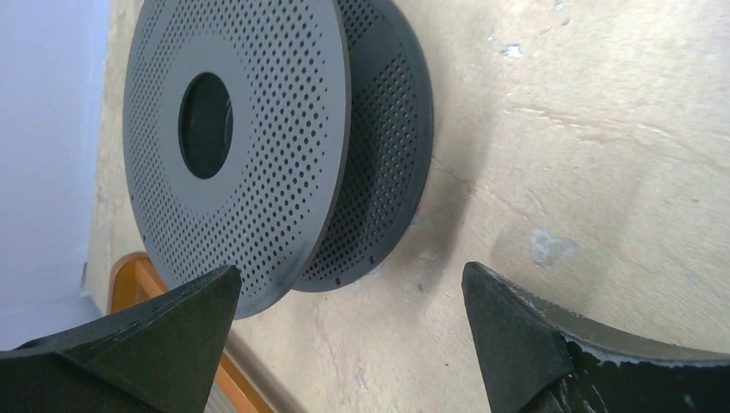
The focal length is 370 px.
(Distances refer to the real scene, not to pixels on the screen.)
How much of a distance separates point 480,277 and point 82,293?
2.179ft

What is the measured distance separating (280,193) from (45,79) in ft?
1.565

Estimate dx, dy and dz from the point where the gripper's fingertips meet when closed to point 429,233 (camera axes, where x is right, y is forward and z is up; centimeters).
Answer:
(3.8, 3.8, 1.3)

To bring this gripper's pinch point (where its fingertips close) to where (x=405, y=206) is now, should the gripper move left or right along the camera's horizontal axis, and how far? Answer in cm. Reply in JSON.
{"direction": "right", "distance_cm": 2.6}

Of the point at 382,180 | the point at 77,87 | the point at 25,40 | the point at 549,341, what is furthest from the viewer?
the point at 77,87

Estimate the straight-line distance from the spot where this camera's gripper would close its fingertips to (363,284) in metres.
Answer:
0.068

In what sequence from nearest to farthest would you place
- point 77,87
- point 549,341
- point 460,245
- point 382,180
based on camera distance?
point 549,341 → point 460,245 → point 382,180 → point 77,87

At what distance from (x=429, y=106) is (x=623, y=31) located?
0.260ft

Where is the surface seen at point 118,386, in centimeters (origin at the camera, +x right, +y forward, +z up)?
(-5.2, 7.5, -3.6)

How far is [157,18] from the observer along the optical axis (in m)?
0.209

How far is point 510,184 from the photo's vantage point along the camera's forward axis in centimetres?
16.1

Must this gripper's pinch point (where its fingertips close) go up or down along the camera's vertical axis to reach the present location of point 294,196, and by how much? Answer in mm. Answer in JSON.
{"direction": "up", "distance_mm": 30}

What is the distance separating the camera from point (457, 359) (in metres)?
0.181

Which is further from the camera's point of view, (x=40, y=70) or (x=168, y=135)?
(x=40, y=70)

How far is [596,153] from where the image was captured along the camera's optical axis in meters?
0.141

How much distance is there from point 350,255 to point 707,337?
15.5 centimetres

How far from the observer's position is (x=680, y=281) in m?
0.128

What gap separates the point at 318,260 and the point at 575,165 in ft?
0.487

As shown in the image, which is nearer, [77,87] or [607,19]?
[607,19]

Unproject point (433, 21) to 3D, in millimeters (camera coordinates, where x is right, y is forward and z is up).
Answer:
(31, 179, 91)

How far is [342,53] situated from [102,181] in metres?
0.468

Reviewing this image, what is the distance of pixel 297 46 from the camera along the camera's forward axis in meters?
0.141

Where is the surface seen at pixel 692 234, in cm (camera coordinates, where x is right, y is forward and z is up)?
(11.0, 12.5, -0.8)

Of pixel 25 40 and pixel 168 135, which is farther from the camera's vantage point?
pixel 25 40

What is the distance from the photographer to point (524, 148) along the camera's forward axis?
6.18 inches

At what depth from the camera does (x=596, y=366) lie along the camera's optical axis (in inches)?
2.53

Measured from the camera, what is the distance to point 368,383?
0.216m
